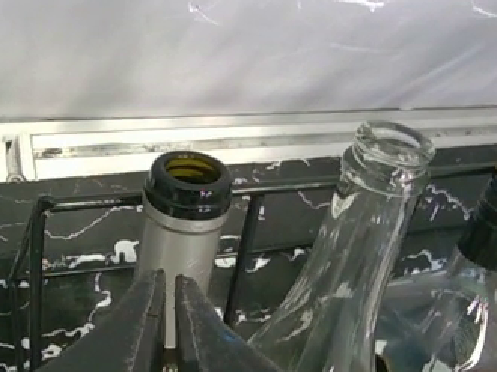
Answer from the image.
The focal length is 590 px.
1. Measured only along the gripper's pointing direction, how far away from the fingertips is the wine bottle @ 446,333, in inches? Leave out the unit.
2
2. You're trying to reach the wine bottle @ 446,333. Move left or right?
right
